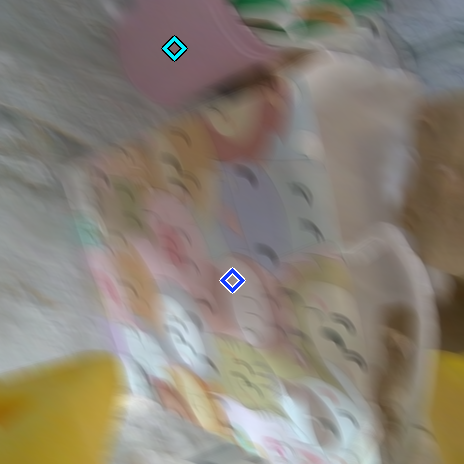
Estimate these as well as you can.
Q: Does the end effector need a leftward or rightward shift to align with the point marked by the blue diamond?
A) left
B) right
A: A) left
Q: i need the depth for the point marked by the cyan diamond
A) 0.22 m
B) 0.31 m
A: B) 0.31 m
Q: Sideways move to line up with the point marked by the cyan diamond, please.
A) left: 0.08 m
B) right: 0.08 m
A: A) left: 0.08 m
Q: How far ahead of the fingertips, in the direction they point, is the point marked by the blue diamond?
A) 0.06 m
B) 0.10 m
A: B) 0.10 m
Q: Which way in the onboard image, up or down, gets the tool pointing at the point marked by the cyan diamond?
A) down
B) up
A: B) up
